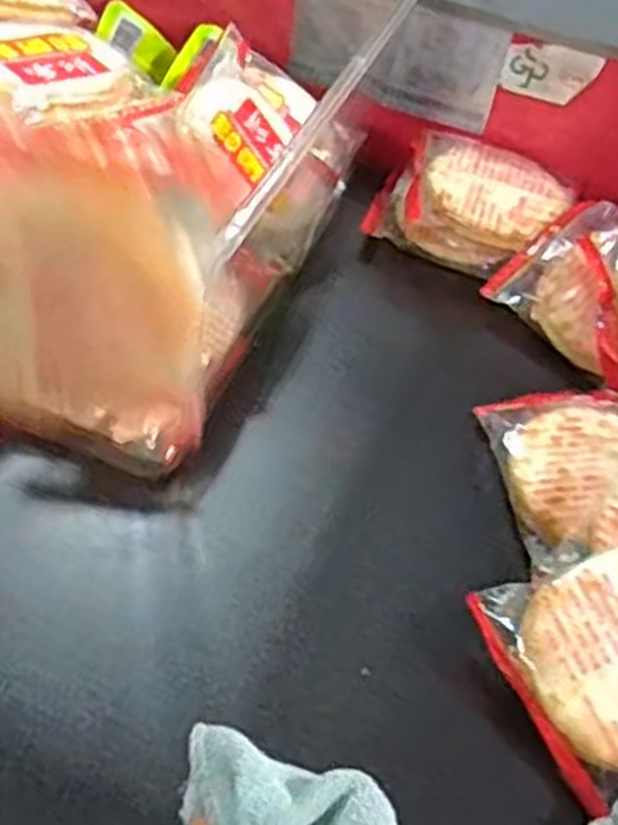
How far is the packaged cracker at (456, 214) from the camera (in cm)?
51.8
